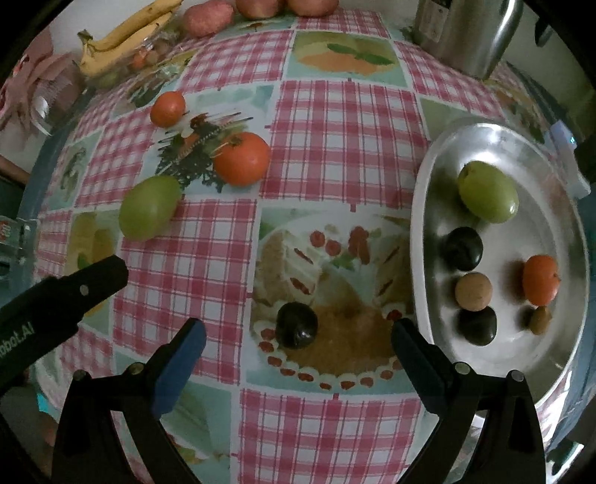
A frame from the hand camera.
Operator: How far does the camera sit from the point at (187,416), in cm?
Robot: I'd estimate 12.4 cm.
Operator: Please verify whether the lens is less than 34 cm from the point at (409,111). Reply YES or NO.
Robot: YES
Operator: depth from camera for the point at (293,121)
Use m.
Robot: 0.152 m.
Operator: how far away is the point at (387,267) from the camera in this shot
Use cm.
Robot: The point at (387,267) sits about 13.1 cm away.
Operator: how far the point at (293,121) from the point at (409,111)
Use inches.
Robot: Roughly 3.9 in.
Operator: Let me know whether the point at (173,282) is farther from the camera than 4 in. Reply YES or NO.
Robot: YES
